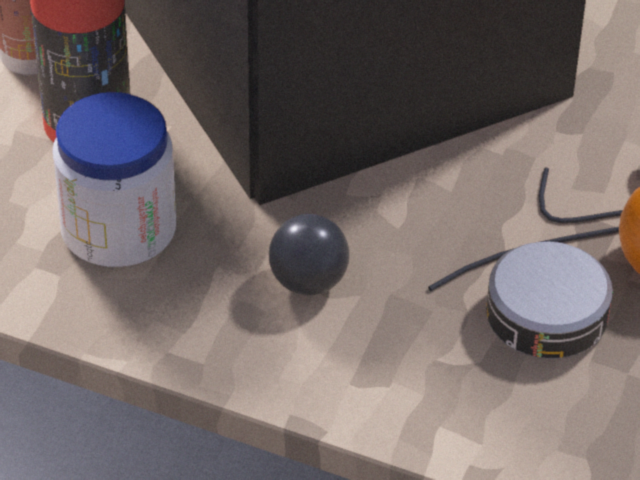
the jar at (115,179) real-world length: 0.12 m
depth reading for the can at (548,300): 1.53 m
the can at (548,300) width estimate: 0.08 m
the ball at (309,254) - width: 0.05 m
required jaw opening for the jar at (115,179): 0.08 m
